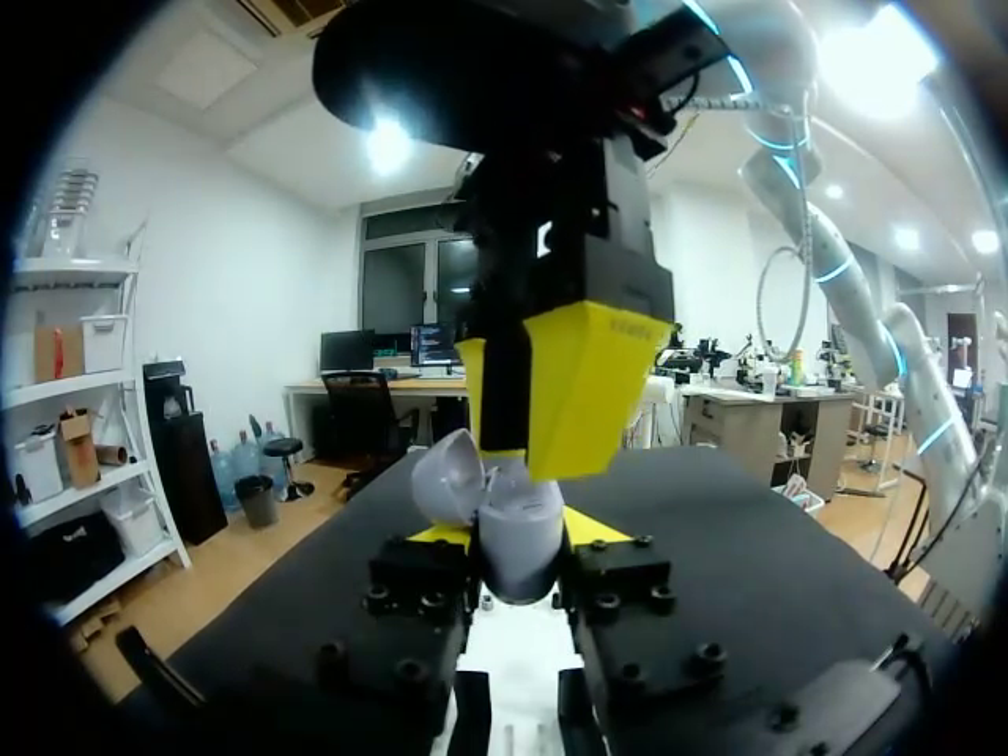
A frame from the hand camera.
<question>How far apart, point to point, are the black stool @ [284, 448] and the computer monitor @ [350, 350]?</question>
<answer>Approx. 108.9 cm.</answer>
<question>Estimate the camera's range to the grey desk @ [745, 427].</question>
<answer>Approx. 125.4 cm.</answer>
